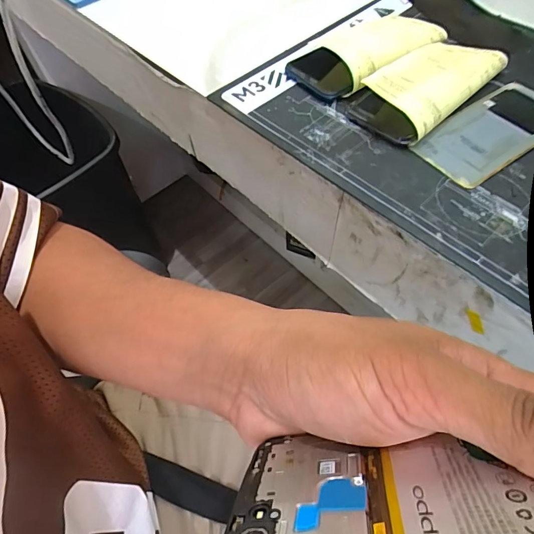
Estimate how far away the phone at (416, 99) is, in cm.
37.8
